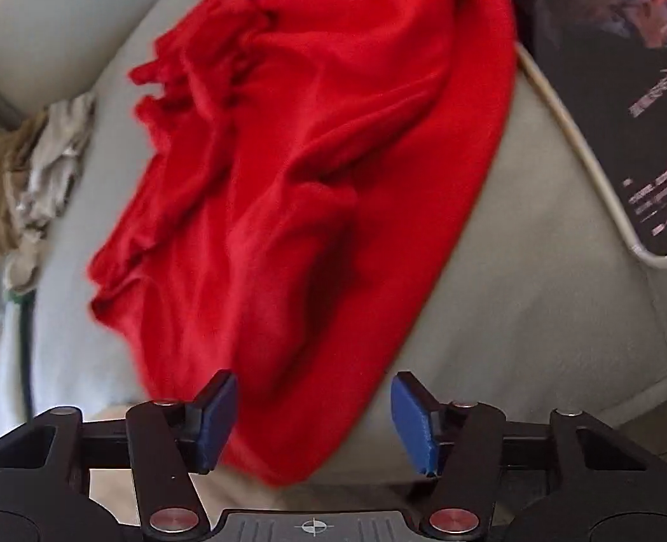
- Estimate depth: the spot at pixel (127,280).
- approximately 367 mm
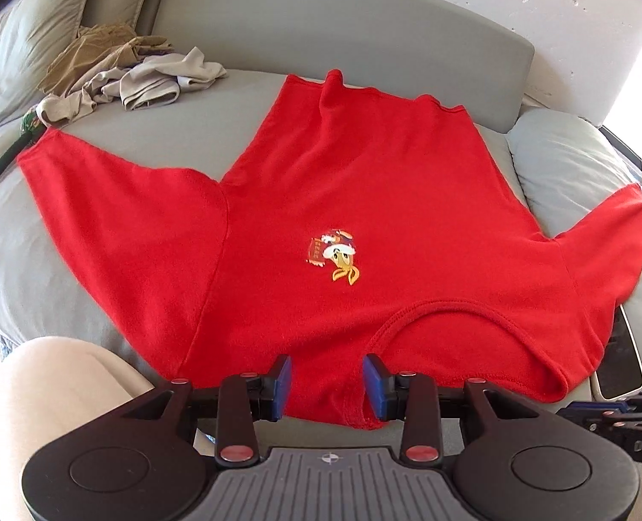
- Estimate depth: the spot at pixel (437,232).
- approximately 288 mm
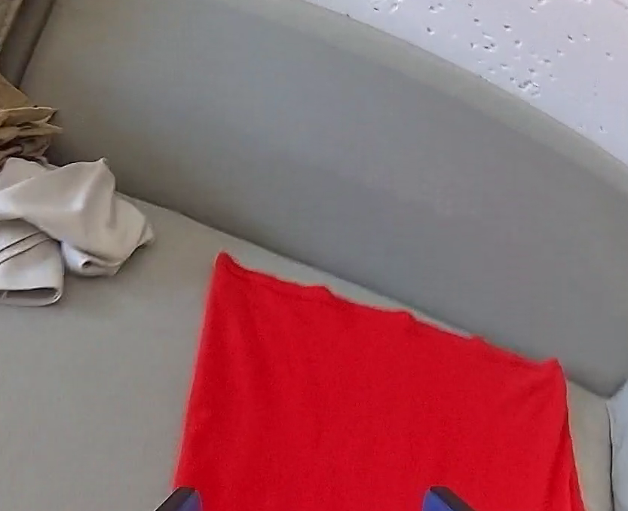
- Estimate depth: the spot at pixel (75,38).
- approximately 618 mm
